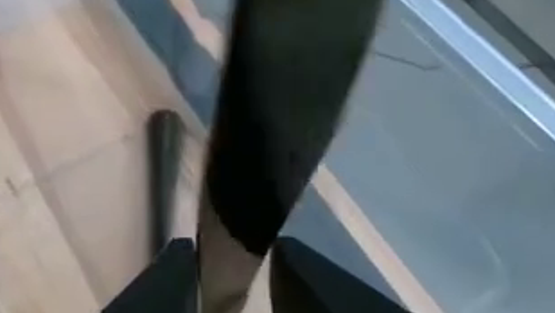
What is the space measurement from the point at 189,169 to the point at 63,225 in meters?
0.071

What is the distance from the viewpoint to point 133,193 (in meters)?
0.296

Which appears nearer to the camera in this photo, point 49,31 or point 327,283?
point 327,283

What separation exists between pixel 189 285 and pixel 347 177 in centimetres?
21.1

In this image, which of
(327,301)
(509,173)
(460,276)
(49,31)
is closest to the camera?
(327,301)

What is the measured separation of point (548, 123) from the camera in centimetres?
18.0

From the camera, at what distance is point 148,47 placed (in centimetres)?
34.8

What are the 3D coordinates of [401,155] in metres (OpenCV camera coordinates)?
(0.049, 0.000, 0.247)

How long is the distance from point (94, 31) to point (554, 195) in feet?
0.865

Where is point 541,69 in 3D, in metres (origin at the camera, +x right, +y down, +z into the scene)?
(0.719, -0.241, 1.743)

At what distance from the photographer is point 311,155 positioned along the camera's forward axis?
9.4 centimetres

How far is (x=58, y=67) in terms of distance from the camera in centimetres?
32.9

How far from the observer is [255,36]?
78 mm

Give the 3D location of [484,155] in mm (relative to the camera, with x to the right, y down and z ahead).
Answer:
(68, 0, 209)

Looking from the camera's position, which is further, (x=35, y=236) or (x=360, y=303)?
(x=35, y=236)

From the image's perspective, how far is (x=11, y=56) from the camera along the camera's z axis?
0.325 meters

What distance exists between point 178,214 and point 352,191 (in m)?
0.087

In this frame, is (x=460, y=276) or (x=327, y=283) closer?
(x=327, y=283)

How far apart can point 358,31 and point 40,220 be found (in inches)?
9.40

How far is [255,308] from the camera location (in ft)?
0.913

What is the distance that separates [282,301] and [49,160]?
234mm

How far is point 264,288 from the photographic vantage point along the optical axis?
28.4cm

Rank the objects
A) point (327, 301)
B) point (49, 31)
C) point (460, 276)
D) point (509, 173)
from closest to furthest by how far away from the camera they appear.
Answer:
point (327, 301), point (509, 173), point (460, 276), point (49, 31)
